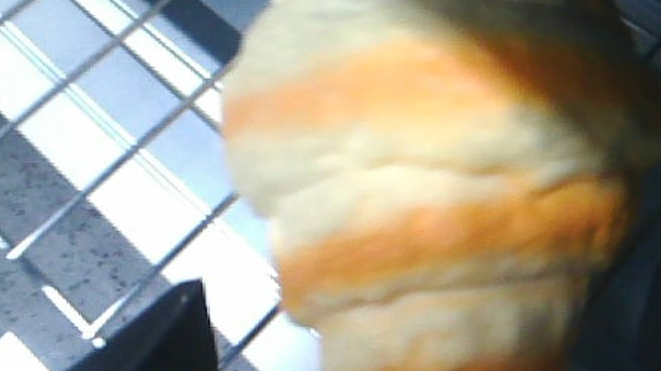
the bread seen at (428, 158) up/down from approach axis (gripper frame): Up by 3 cm
